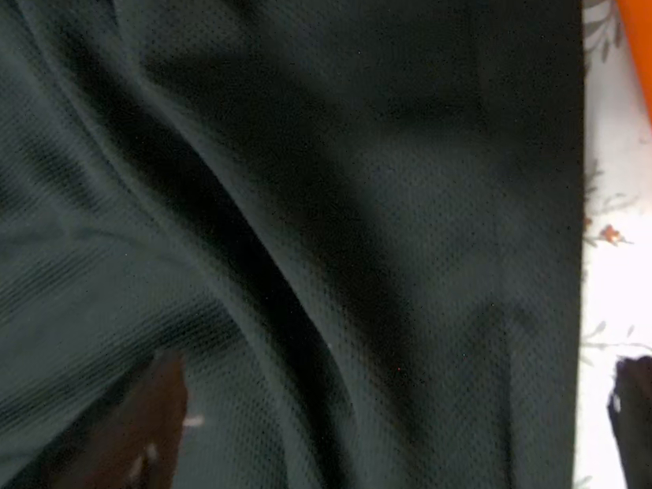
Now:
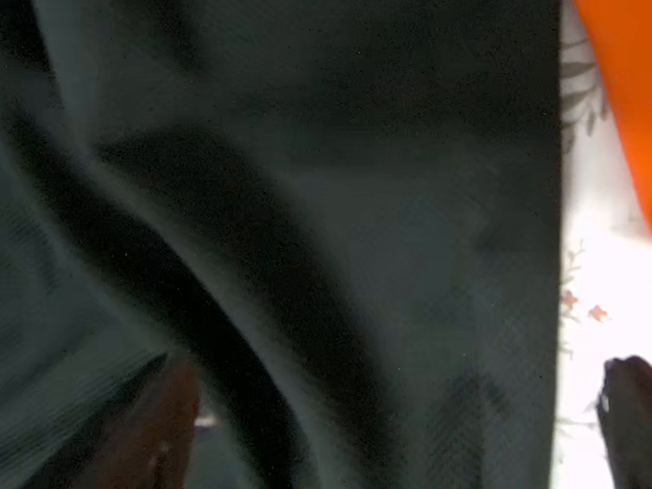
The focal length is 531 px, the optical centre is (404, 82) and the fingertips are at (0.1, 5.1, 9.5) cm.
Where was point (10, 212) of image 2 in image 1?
[47, 147]
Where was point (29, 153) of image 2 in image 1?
[83, 75]
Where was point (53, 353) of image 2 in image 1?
[81, 296]
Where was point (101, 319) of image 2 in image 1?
[134, 256]
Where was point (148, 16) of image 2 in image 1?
out of view
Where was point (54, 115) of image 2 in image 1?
[109, 37]
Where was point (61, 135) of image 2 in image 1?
[115, 56]
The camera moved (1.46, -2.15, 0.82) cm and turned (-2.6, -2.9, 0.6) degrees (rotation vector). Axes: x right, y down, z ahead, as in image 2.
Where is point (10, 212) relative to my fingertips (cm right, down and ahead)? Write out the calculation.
In image 1: (47, 147)
Lens distortion: small
Corrected for the turn = (47, 147) rotated by (2.6, 2.9, -0.6) degrees = (87, 124)
Disparity in y = 124 − 212 = -88 px
Pixels from centre = 124 − 82 = 42 px
Depth = (focal length × move down − pixels from centre × move ahead) ÷ disparity = (531 × (-2.15) − 42 × 0.82) ÷ (-88) = (-1141.65 − 34.44) ÷ (-88) = -1176.09 ÷ (-88) = 13.4 cm
Right of the camera ≈ -10.0 cm
Down from the camera ≈ 3.0 cm
Offset = (right, down, depth) − fingertips = (-10.0, 3.0, 13.4) − (0.1, 5.1, 9.5) = (-10.1, -2.1, 3.9) cm
If I closed now, would that point be between the fingertips? no
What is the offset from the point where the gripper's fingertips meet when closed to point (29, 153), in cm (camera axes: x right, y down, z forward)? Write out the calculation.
In image 1: (83, 75)
Lens distortion: small
Corrected for the turn = (83, 75) rotated by (2.6, 2.9, -0.6) degrees = (118, 55)
Disparity in y = 55 − 153 = -98 px
Pixels from centre = 55 − 82 = -27 px
Depth = (focal length × move down − pixels from centre × move ahead) ÷ disparity = (531 × (-2.15) − (-27) × 0.82) ÷ (-98) = (-1141.65 − (-22.14)) ÷ (-98) = -1119.51 ÷ (-98) = 11.4 cm
Right of the camera = (x − centre x) × depth ÷ focal length = (29 − 404) × 11.4 ÷ 531 = -8.1 cm
Down from the camera = (y − centre y) × depth ÷ focal length = (153 − 82) × 11.4 ÷ 531 = 1.5 cm
Offset = (right, down, depth) − fingertips = (-8.1, 1.5, 11.4) − (0.1, 5.1, 9.5) = (-8.2, -3.6, 1.9) cm
If I closed now, would that point be between the fingertips? no
